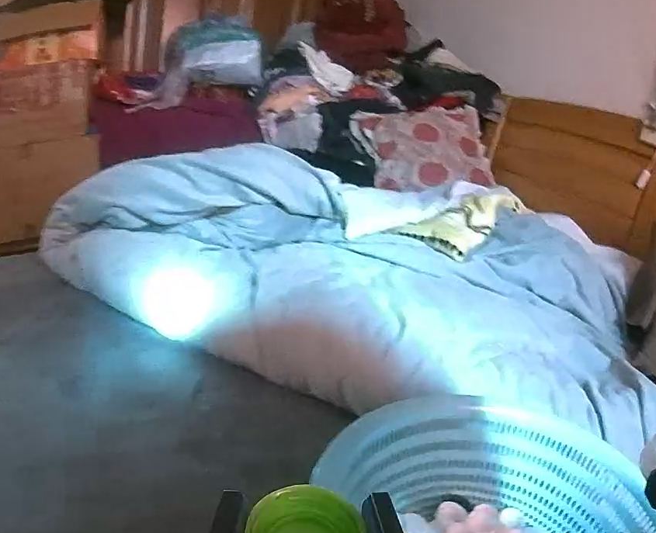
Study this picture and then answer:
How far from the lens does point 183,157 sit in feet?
3.042

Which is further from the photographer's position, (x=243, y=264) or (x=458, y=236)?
(x=458, y=236)

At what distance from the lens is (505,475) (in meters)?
0.468

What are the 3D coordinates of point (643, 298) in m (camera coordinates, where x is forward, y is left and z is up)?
(0.762, -0.595, -0.024)

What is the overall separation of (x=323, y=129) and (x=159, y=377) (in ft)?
4.061

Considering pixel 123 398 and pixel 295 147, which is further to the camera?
pixel 295 147

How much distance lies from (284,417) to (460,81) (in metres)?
1.462

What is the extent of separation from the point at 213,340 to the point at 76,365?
8.31 inches

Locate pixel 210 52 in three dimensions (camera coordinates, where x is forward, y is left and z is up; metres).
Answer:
(1.590, 0.403, 0.804)

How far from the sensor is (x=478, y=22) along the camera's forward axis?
1.674m

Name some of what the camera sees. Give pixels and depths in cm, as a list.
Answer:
- pale blue basket [580,466]: 42.8 cm
- grey bedspread [14,405]: 51.2 cm

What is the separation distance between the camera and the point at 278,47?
1927mm

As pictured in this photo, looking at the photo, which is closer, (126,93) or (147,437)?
(147,437)

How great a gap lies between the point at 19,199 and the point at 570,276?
1571mm

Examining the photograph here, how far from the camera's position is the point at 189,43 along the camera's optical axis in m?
1.599

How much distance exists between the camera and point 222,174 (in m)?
0.947

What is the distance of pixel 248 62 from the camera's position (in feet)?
5.360

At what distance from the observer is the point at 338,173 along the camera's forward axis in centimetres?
156.9
